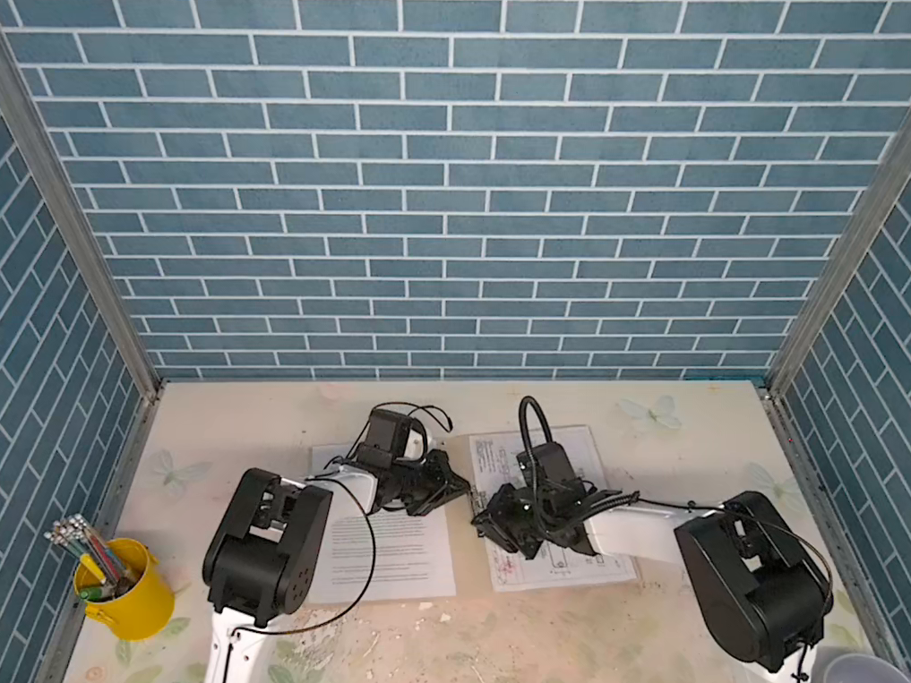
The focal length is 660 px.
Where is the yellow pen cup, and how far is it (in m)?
(136, 600), 0.842 m
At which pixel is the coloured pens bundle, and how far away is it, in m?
(73, 533), 0.827 m
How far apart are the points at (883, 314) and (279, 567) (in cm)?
95.2
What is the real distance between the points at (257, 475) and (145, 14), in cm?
60.0
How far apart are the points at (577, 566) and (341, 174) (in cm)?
67.7
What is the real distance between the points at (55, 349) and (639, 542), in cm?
87.4
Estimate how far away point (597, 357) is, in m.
1.24
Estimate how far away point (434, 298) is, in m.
1.14
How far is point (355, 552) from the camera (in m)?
0.99
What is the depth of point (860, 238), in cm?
103.5
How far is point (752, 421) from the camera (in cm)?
121.6
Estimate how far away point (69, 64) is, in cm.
85.1
